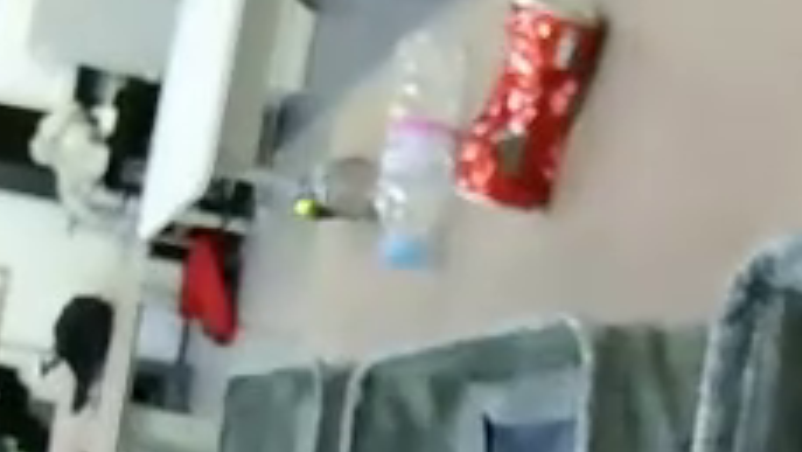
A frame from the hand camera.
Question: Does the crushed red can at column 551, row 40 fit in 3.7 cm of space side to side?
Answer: No.

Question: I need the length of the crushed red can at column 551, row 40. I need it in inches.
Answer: 4.8 in.

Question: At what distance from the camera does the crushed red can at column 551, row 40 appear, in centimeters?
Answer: 70.5 cm.

